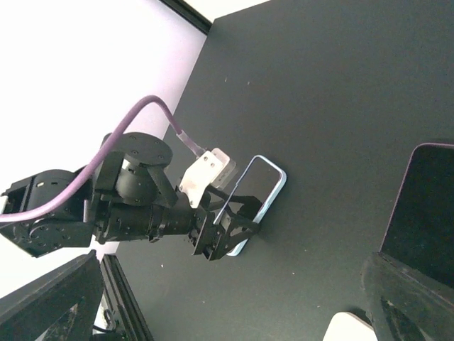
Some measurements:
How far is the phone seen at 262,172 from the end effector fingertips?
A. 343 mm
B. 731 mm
A. 343 mm

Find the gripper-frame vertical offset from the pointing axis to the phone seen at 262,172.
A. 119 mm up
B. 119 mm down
B. 119 mm down

